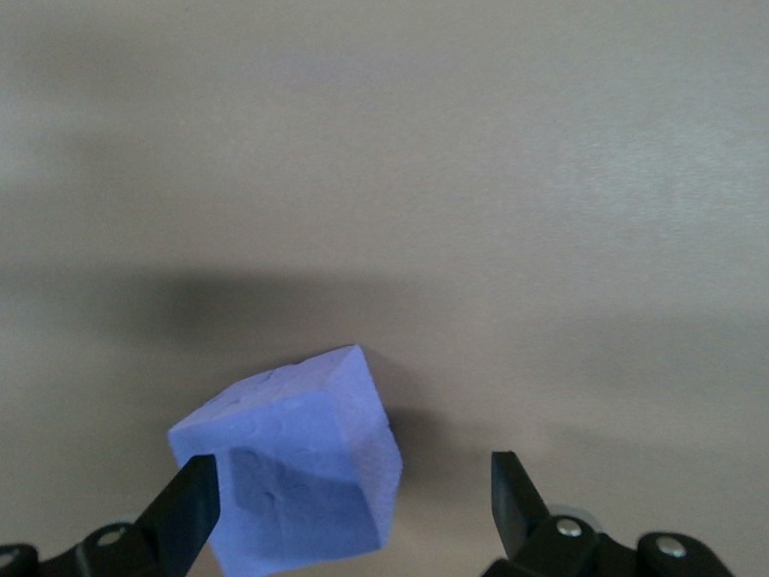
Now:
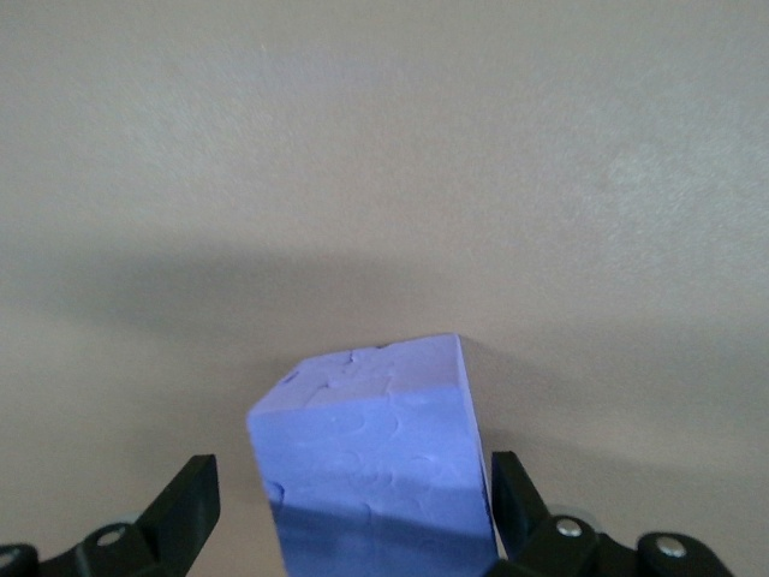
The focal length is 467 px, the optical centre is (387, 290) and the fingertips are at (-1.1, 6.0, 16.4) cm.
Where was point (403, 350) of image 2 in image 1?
[308, 363]
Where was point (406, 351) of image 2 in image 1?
[310, 364]
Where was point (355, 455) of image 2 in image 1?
[254, 454]
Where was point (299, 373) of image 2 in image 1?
[225, 393]
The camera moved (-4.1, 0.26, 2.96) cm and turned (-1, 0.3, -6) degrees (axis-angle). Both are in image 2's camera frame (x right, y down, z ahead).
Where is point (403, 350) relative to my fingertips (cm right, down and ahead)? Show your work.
In image 1: (308, 363)
Lens distortion: small
Without the rotation = (308, 363) rotated by (1, -0.3, 6) degrees = (299, 346)
Disparity in x = 299 − 403 = -104 px
Pixels from centre = 299 − 387 = -88 px
Depth = (focal length × move right − pixels from centre × move ahead) / disparity = (467 × (-4.1) − (-88) × 2.96) / (-104) = (-1914.7 − (-260.48)) / (-104) = -1654.22 / (-104) = 15.9 cm
Right of the camera = (x − centre x) × depth / focal length = (403 − 387) × 15.9 / 467 = 0.5 cm
Down from the camera = (y − centre y) × depth / focal length = (350 − 290) × 15.9 / 467 = 2.0 cm
From the fingertips = (right, down, depth) − fingertips = (0.5, 2.0, 15.9) − (-1.1, 6.0, 16.4) = (1.6, -4.0, -0.5) cm
If I closed now, would that point be between the fingertips? no
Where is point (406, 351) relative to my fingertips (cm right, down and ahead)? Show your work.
In image 1: (310, 364)
Lens distortion: small
Without the rotation = (310, 364) rotated by (1, -0.3, 6) degrees = (301, 347)
Disparity in x = 301 − 406 = -105 px
Pixels from centre = 301 − 387 = -86 px
Depth = (focal length × move right − pixels from centre × move ahead) / disparity = (467 × (-4.1) − (-86) × 2.96) / (-105) = (-1914.7 − (-254.56)) / (-105) = -1660.14 / (-105) = 15.8 cm
Right of the camera = (x − centre x) × depth / focal length = (406 − 387) × 15.8 / 467 = 0.6 cm
Down from the camera = (y − centre y) × depth / focal length = (351 − 290) × 15.8 / 467 = 2.1 cm
From the fingertips = (right, down, depth) − fingertips = (0.6, 2.1, 15.8) − (-1.1, 6.0, 16.4) = (1.7, -3.9, -0.6) cm
If I closed now, would that point be between the fingertips? no
